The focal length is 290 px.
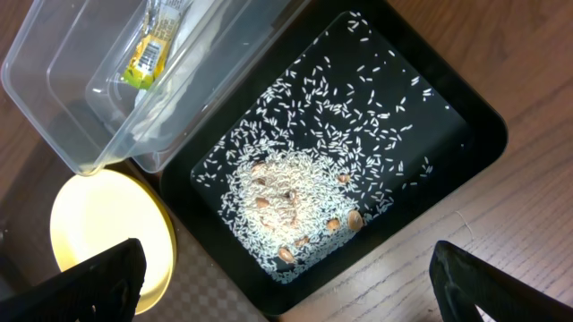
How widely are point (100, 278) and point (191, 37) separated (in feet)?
0.630

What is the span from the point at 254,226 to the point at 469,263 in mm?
255

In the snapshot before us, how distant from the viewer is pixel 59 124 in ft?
0.850

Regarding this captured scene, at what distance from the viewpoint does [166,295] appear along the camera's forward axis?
0.360 m

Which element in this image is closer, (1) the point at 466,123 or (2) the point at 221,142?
(1) the point at 466,123

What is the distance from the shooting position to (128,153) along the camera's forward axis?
0.271 m

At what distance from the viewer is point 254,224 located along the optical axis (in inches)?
12.35

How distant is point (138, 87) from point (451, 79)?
0.290m

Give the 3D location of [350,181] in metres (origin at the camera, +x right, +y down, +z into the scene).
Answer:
(0.064, 0.021, 0.280)

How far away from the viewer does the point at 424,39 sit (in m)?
0.247

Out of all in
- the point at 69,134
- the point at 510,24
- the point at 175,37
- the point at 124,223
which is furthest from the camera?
the point at 124,223

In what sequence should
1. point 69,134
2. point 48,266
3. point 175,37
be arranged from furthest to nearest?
point 48,266 > point 175,37 > point 69,134

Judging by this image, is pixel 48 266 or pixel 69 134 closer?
pixel 69 134

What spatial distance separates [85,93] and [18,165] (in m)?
0.208

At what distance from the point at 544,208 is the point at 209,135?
1.036 feet

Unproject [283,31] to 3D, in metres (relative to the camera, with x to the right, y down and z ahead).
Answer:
(0.000, -0.121, 0.274)

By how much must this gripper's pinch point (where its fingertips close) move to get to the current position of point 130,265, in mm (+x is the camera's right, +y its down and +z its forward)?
(-47, -2, -5)

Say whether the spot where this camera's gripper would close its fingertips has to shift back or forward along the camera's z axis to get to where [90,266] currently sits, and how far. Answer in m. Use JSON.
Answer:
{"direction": "back", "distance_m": 0.019}

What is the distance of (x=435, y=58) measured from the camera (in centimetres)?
23.7

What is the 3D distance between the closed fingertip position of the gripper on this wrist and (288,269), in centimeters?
23.3

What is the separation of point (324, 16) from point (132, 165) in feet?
0.886

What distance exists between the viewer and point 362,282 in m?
0.292

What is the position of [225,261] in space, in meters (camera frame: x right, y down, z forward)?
(-0.065, 0.113, 0.320)

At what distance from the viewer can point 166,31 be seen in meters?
0.277

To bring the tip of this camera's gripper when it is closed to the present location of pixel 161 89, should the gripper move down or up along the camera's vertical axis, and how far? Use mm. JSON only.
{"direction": "up", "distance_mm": 90}

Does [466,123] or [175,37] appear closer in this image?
[466,123]

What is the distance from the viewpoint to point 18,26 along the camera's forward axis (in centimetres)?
37.3
